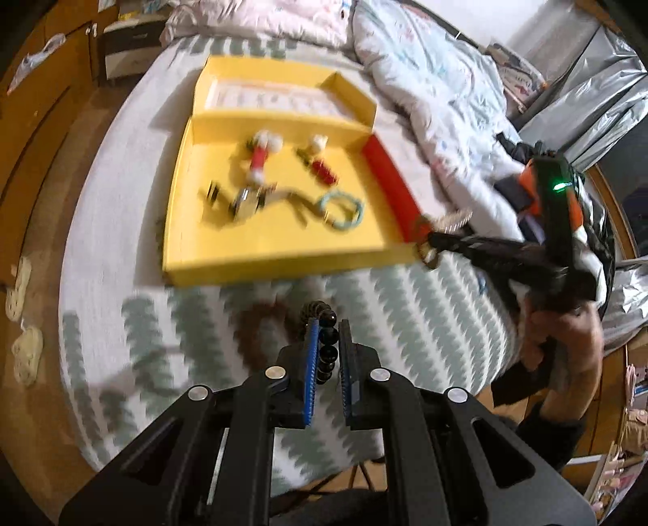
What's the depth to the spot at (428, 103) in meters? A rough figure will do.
0.52 meters

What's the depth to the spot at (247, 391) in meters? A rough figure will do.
0.07 meters

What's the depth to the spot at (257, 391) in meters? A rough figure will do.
0.07 meters

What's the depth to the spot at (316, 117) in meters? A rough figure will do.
0.38 meters

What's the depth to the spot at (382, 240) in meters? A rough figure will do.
0.36 meters

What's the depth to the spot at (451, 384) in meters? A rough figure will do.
0.32 meters

